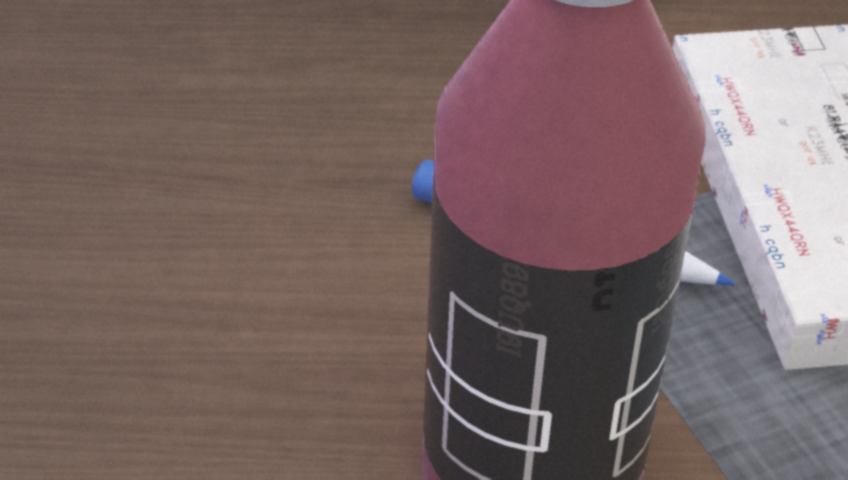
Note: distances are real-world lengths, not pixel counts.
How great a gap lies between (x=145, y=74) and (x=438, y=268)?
233mm

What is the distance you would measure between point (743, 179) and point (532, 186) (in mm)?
188

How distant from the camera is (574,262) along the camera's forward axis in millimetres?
367

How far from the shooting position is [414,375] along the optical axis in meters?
0.490

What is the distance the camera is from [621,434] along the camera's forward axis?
1.366 feet

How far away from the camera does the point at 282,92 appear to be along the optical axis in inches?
23.16

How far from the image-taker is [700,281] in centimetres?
51.3

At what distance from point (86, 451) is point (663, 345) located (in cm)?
16.9

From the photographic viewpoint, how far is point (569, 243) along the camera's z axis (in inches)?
14.29

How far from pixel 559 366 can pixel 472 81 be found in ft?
0.240

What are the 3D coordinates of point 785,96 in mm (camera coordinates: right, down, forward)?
(123, -49, 559)

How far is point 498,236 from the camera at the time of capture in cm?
36.8

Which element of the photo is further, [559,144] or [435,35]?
[435,35]

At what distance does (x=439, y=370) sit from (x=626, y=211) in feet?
0.267

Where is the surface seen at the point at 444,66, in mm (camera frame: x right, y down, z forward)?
(8, -64, 602)

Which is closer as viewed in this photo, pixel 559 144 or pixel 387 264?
pixel 559 144

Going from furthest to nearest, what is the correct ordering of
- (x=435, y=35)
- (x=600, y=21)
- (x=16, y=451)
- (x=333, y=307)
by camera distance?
1. (x=435, y=35)
2. (x=333, y=307)
3. (x=16, y=451)
4. (x=600, y=21)

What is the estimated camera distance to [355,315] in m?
0.508

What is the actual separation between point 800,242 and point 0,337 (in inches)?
9.70

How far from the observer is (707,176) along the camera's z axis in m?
0.557

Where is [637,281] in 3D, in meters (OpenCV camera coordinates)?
(0.049, 0.010, 0.377)

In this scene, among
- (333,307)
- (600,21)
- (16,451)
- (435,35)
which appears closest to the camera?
(600,21)
